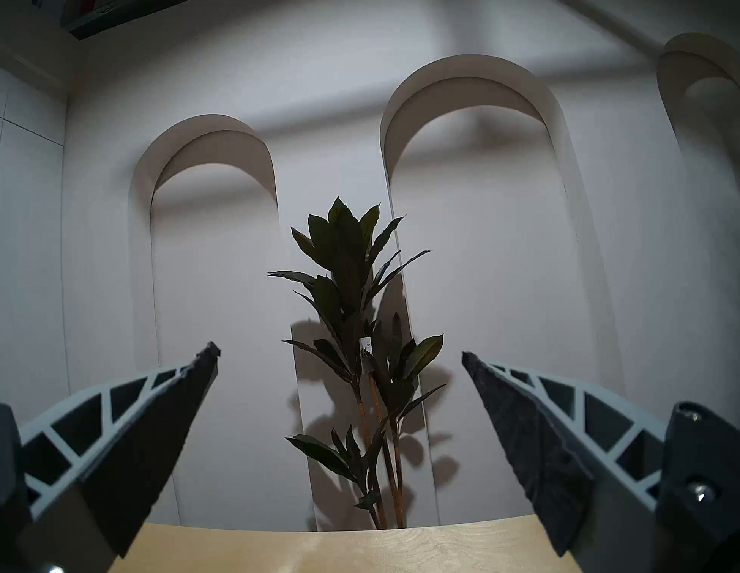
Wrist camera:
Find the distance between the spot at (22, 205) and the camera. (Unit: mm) 1434 millimetres
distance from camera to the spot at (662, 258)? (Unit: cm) 138.6 centimetres
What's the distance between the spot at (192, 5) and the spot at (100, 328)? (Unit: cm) 179.5 centimetres
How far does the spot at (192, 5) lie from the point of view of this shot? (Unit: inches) 67.6 inches
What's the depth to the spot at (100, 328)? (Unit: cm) 163.3 centimetres
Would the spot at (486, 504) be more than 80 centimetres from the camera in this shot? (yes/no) Yes
